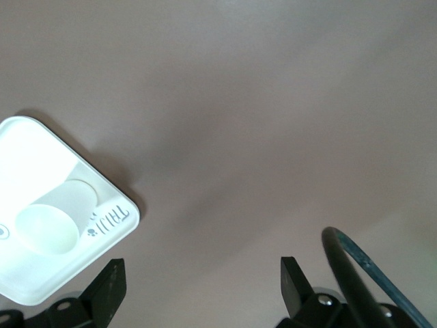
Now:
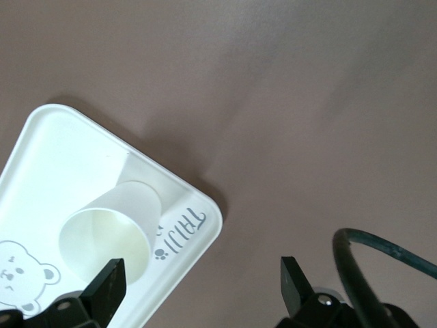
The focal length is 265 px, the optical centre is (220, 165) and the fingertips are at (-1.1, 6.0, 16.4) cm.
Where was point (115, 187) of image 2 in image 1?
[63, 184]
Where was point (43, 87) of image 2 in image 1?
[16, 101]
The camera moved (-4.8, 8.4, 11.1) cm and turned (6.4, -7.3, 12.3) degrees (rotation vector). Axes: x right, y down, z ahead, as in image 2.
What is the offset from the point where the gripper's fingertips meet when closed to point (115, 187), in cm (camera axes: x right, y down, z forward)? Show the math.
In image 1: (63, 184)
Lens distortion: small
With the camera's turn undone = (63, 184) rotated by (-6.4, 7.3, -12.3) degrees = (113, 240)
Shift in y = 240 - 187 = 53 px
Pixels from centre = 240 - 165 = 75 px
Depth = (focal length · move down - pixels from centre · move ahead) / shift = (265 · 8.4 - 75 · 11.1) / 53 = (2226 - 832.5) / 53 = 1393.5 / 53 = 26.3 cm
Right of the camera = (x - centre x) · depth / focal length = (115 - 220) · 26.3 / 265 = -10.4 cm
Down from the camera = (y - centre y) · depth / focal length = (187 - 165) · 26.3 / 265 = 2.2 cm
Offset = (right, down, depth) - fingertips = (-10.4, 2.2, 26.3) - (-1.1, 6.0, 16.4) = (-9.3, -3.8, 9.9) cm
Would the fingertips close on that exact spot? no
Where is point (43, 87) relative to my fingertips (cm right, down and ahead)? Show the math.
In image 1: (16, 101)
Lens distortion: small
With the camera's turn undone = (16, 101) rotated by (-6.4, 7.3, -12.3) degrees = (62, 172)
Shift in y = 172 - 87 = 85 px
Pixels from centre = 172 - 165 = 7 px
Depth = (focal length · move down - pixels from centre · move ahead) / shift = (265 · 8.4 - 7 · 11.1) / 85 = (2226 - 77.7) / 85 = 2148.3 / 85 = 25.3 cm
Right of the camera ≈ -17.1 cm
Down from the camera ≈ -7.5 cm
Offset = (right, down, depth) - fingertips = (-17.1, -7.5, 25.3) - (-1.1, 6.0, 16.4) = (-16.0, -13.5, 8.9) cm
Would the fingertips close on that exact spot? no
